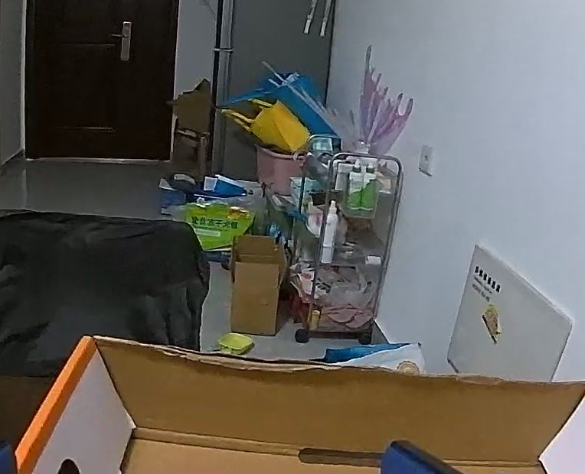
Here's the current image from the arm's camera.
<question>Estimate the distance between the camera and the open cardboard box at pixel (357,400). In cm, please. Roughly is fine. Don't use digits.</question>
<answer>Thirty-two centimetres.</answer>
<question>So is point (547,364) further from the camera than 80 centimetres, would you say? Write 1 for yes and 0 for no.</question>
<answer>1</answer>
<question>Please tell me the depth of point (513,261) as seen from the camera. In cm, please. Roughly is fine. Don't use digits.</question>
<answer>One hundred twenty-three centimetres.</answer>
<question>Say how much deeper point (326,223) sits than point (378,402). In cm, please. Roughly is fine. Don't use digits.</question>
<answer>One hundred fifty-five centimetres.</answer>
<question>How do point (306,336) and point (189,160) compare, which is closer to the camera?</question>
<answer>Point (306,336).</answer>
<question>From where this photo was taken, how far away is point (188,170) (cm)? Roughly is fine. Don't use digits.</question>
<answer>Three hundred ninety-one centimetres.</answer>
